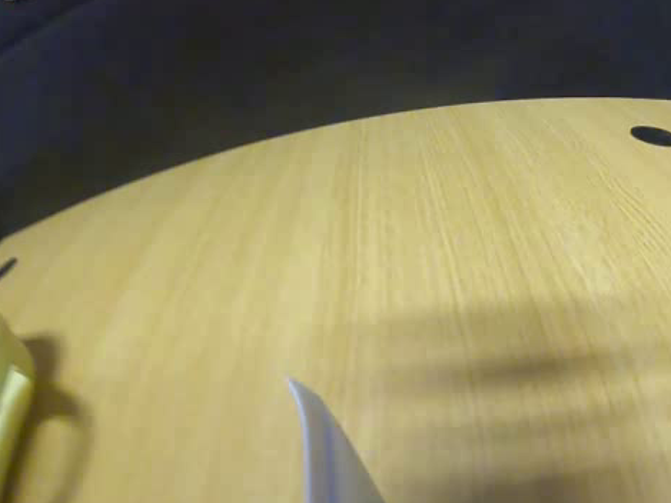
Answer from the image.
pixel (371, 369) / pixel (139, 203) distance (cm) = 44
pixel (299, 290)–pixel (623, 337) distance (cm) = 21
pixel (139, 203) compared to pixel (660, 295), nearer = pixel (660, 295)
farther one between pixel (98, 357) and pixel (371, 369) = pixel (98, 357)
